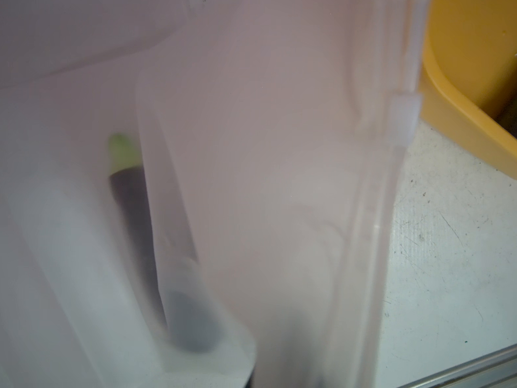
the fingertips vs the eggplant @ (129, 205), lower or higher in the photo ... Lower
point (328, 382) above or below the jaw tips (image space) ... Below
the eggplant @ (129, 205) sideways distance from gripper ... Left 12 centimeters
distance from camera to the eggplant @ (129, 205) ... 17 centimeters
